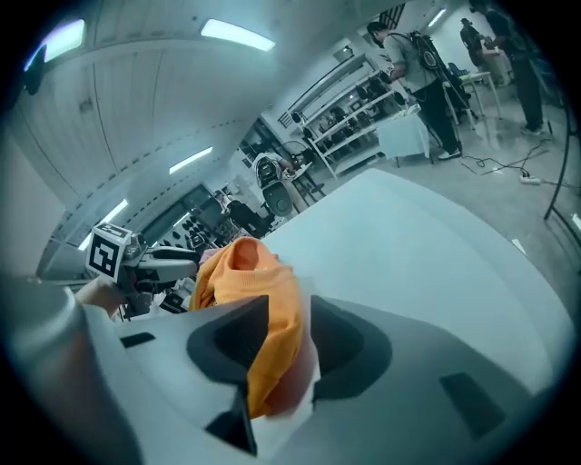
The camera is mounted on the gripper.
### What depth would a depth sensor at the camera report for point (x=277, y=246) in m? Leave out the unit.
0.39

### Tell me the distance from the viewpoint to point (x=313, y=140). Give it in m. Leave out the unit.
2.61

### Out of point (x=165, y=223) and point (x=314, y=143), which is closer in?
point (x=314, y=143)

